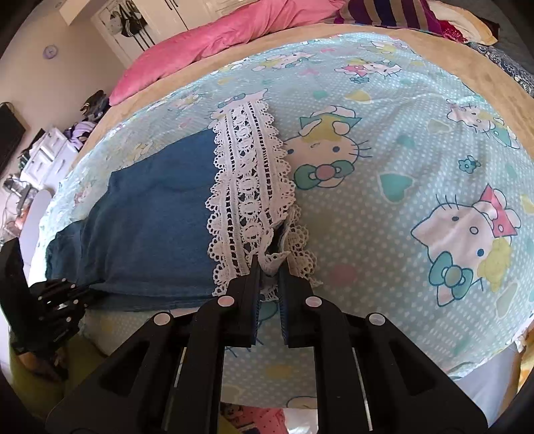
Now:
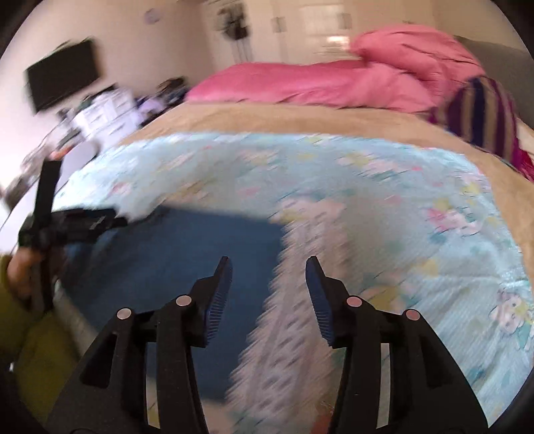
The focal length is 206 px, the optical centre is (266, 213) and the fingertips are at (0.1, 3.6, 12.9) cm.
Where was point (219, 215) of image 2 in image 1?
[164, 148]
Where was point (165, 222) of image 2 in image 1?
[120, 185]
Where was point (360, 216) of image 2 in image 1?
[281, 90]
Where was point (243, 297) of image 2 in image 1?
[192, 194]
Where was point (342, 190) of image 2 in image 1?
[261, 83]
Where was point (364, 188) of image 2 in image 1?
[280, 75]
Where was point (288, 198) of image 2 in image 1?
[217, 110]
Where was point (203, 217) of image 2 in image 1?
[150, 158]
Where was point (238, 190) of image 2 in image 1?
[176, 126]
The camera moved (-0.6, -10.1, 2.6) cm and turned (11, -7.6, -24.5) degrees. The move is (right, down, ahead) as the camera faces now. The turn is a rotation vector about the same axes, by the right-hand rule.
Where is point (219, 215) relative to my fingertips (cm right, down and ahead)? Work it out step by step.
Match in image 1: (164, 148)
Lens distortion: too large to triangulate
Depth ~ 29.9 cm
Right of the camera = (x - centre x) * depth / focal length = (219 - 266) * 29.9 / 206 = -6.8 cm
Down from the camera = (y - centre y) * depth / focal length = (215 - 213) * 29.9 / 206 = 0.3 cm
Offset = (right, down, depth) - fingertips = (-6.8, 0.3, 29.9) - (0.1, 3.6, 12.9) = (-6.9, -3.3, 17.0) cm
Between the fingers? no
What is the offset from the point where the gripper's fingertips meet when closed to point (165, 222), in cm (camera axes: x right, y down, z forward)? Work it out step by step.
Match in image 1: (120, 185)
Lens distortion: too large to triangulate
Depth ~ 29.9 cm
Right of the camera ~ -16.1 cm
Down from the camera ~ 1.5 cm
Offset = (right, down, depth) - fingertips = (-16.1, 1.5, 29.9) - (0.1, 3.6, 12.9) = (-16.2, -2.1, 17.0) cm
Between the fingers? no
